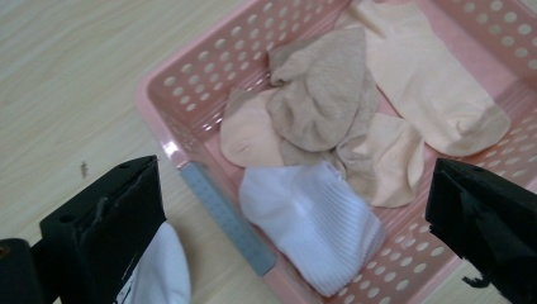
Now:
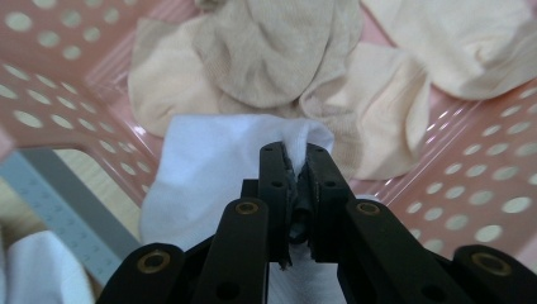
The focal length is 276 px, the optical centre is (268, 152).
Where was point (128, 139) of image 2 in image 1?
[217, 165]
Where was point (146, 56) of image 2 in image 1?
[234, 111]
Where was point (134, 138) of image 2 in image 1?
[220, 165]
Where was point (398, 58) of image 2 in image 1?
[402, 125]
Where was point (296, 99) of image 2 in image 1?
[334, 147]
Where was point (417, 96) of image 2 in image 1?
[415, 151]
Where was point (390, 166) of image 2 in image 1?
[397, 198]
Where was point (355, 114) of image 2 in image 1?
[372, 160]
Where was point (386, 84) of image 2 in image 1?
[394, 141]
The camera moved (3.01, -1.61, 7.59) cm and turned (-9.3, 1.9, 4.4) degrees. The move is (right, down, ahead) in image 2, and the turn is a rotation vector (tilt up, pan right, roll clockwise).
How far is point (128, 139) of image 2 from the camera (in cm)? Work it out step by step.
In image 1: (217, 165)
Lens distortion: small
Corrected for the turn = (217, 165) rotated by (9.3, -1.9, -4.4) degrees = (207, 124)
Disparity in x = 207 - 128 = 79 px
Pixels from centre = 207 - 268 = -61 px
Depth = (focal length * move right - pixels from centre * move ahead) / disparity = (276 * 3.01 - (-61) * 7.59) / 79 = (830.76 - (-462.99)) / 79 = 1293.75 / 79 = 16.4 cm
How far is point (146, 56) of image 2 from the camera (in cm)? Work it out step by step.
In image 1: (234, 111)
Lens distortion: small
Corrected for the turn = (234, 111) rotated by (9.3, -1.9, -4.4) degrees = (218, 67)
Disparity in x = 218 - 146 = 72 px
Pixels from centre = 218 - 268 = -50 px
Depth = (focal length * move right - pixels from centre * move ahead) / disparity = (276 * 3.01 - (-50) * 7.59) / 72 = (830.76 - (-379.5)) / 72 = 1210.26 / 72 = 16.8 cm
